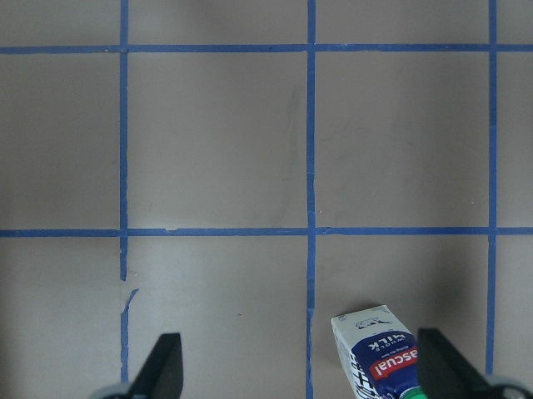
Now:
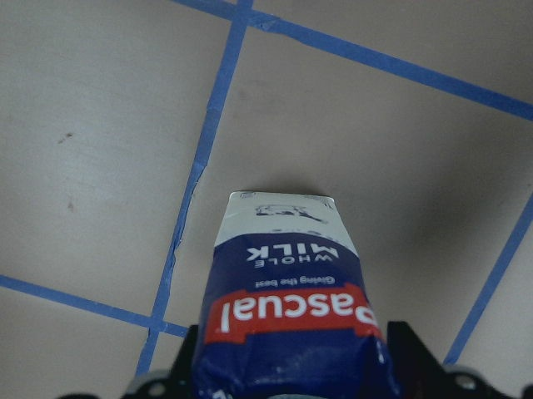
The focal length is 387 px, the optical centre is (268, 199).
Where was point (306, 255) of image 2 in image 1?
[393, 340]
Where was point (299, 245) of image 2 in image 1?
[388, 337]
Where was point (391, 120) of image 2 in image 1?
[400, 256]
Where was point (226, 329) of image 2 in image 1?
[380, 374]
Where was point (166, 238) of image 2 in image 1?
[302, 355]
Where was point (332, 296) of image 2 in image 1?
[410, 352]
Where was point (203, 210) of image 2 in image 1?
[319, 333]
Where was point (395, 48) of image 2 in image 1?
[389, 223]
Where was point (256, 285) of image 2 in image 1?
[382, 357]
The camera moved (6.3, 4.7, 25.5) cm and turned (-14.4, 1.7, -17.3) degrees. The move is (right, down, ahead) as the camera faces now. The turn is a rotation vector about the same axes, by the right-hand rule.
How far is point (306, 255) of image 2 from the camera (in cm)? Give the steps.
Match in image 1: (393, 340)
Lens distortion: small
Without the rotation = (393, 340) rotated by (14.4, -1.7, 17.3) degrees = (343, 264)
Disparity in x = 343 - 306 = 37 px
Pixels from centre = 343 - 268 = 75 px
Depth = (focal length * move right - pixels from centre * move ahead) / disparity = (387 * 6.3 - 75 * 25.5) / 37 = (2438.1 - 1912.5) / 37 = 525.6 / 37 = 14.2 cm
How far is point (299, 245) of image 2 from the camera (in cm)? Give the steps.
Match in image 1: (388, 337)
Lens distortion: small
Without the rotation = (388, 337) rotated by (14.4, -1.7, 17.3) degrees = (339, 260)
Disparity in x = 339 - 299 = 40 px
Pixels from centre = 339 - 268 = 71 px
Depth = (focal length * move right - pixels from centre * move ahead) / disparity = (387 * 6.3 - 71 * 25.5) / 40 = (2438.1 - 1810.5) / 40 = 627.6 / 40 = 15.7 cm
